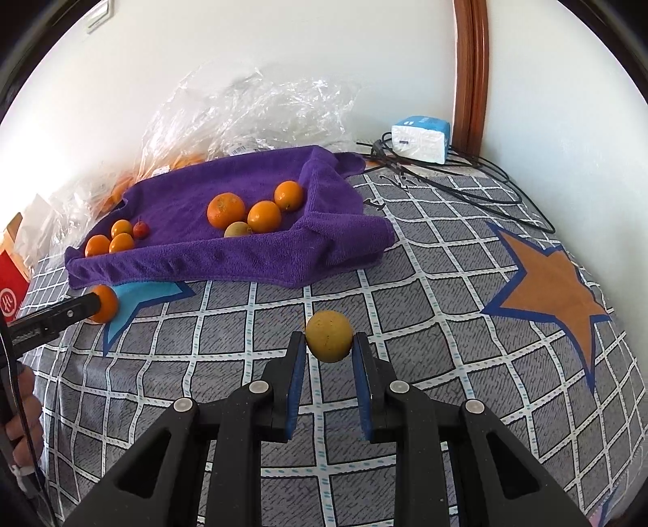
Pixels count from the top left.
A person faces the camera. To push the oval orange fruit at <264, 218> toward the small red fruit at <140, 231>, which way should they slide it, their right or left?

right

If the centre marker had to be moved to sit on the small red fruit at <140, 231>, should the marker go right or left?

left

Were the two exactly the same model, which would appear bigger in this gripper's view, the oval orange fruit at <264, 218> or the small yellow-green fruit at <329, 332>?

the small yellow-green fruit

